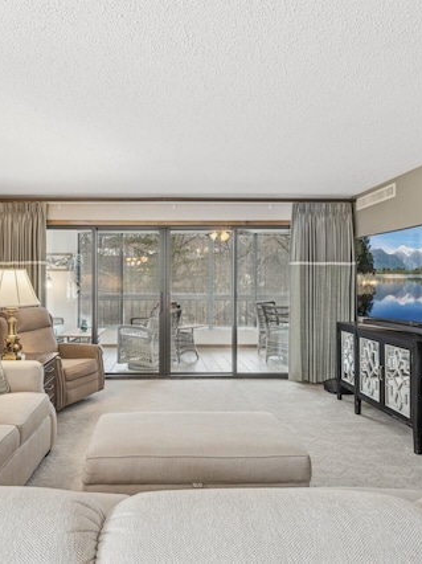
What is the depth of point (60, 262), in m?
5.531
